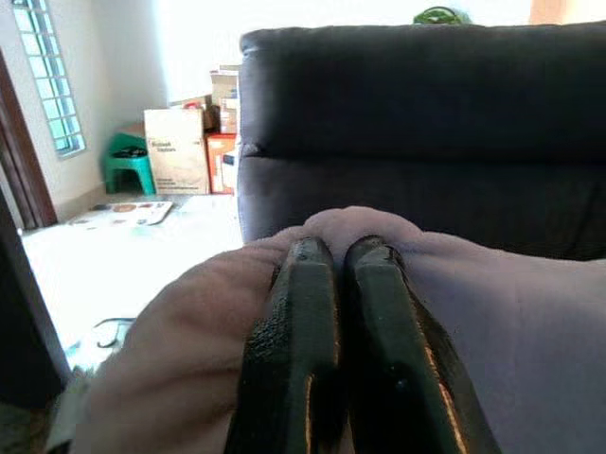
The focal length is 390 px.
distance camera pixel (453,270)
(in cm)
The depth is 10.0 cm.
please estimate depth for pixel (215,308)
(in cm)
Estimated at 9.1 cm.
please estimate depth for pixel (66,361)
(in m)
Looks like 0.930 m.
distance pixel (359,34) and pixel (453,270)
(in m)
About 0.553 m apart.
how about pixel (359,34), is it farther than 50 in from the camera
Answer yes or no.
No.
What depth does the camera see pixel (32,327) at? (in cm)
The camera is 86.2 cm from pixel (32,327).
